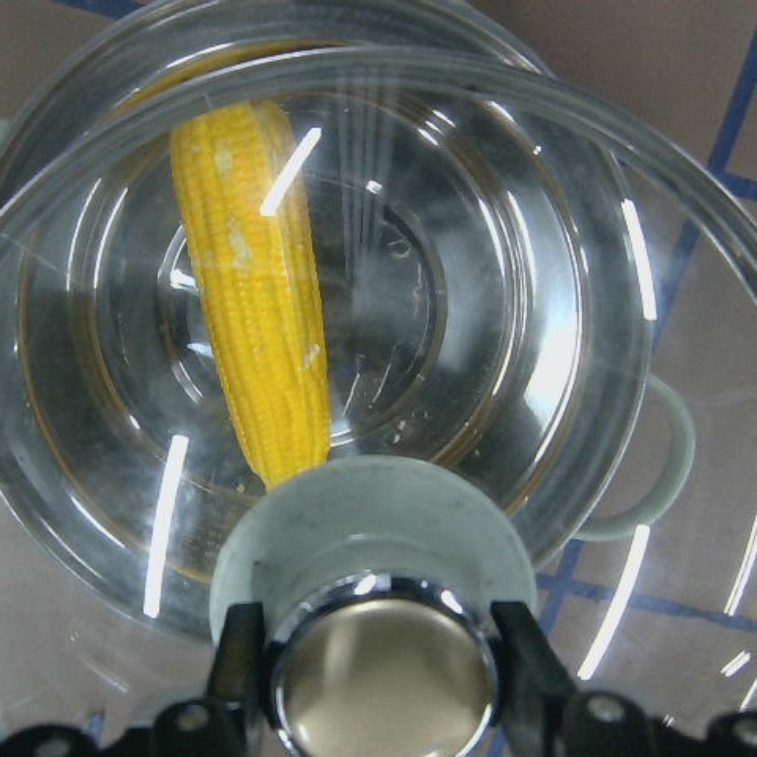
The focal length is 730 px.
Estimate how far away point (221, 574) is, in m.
0.16
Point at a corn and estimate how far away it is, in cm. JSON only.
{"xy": [253, 259], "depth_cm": 27.5}
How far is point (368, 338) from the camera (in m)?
0.33
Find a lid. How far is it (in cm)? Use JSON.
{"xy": [524, 253], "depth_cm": 28.9}
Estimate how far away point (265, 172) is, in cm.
26.9
